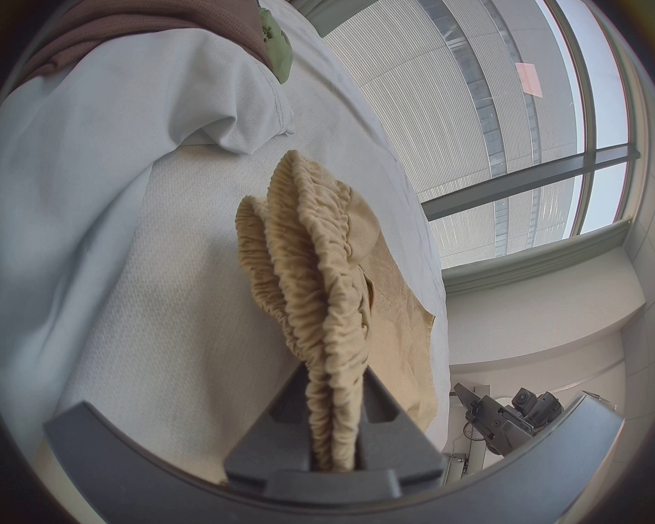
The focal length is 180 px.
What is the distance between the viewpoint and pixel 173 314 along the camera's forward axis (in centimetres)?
6.7

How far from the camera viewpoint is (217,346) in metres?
0.079

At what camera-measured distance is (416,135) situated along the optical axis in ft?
3.064

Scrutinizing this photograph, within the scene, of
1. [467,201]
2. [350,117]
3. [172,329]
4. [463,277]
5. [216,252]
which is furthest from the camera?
[463,277]

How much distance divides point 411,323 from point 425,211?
1.265m

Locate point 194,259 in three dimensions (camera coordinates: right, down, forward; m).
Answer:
(-0.068, -0.001, 0.080)

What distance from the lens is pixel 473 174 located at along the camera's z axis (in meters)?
1.005

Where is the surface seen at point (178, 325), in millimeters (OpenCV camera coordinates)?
(-69, 29, 68)

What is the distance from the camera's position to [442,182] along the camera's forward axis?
110.2cm

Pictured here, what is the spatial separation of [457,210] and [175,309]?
60.82 inches

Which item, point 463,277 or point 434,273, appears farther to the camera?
point 463,277

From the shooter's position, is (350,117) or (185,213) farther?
(350,117)

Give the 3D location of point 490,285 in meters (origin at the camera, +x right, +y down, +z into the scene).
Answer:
(1.678, 0.243, 1.464)

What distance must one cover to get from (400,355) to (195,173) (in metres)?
0.276

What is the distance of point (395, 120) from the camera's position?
88.8 cm

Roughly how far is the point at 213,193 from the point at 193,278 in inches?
2.02

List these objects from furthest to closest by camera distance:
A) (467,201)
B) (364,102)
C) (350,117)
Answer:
(467,201)
(364,102)
(350,117)

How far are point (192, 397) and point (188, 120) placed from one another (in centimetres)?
13.5

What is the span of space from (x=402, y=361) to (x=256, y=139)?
28.4 cm

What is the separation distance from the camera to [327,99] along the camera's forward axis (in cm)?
26.3

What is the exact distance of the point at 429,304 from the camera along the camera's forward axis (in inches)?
20.19

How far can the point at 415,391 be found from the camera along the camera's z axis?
0.210 metres

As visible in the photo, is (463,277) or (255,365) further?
(463,277)
